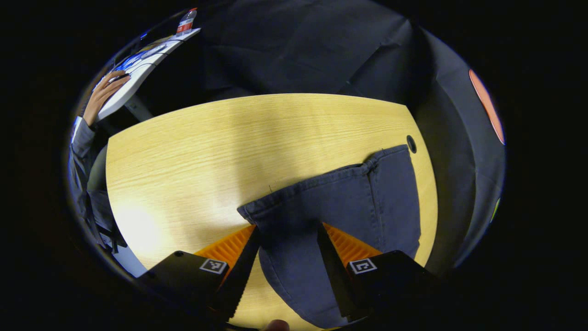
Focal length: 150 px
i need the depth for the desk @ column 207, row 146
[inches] 5.8 in or so.
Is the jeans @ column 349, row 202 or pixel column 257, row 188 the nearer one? I'd say pixel column 257, row 188.
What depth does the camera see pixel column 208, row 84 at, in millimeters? 612 mm, roughly.
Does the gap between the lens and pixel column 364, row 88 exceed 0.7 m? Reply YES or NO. NO
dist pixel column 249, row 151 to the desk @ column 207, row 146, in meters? That's roughly 0.050 m.
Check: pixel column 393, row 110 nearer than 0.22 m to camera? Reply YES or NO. NO
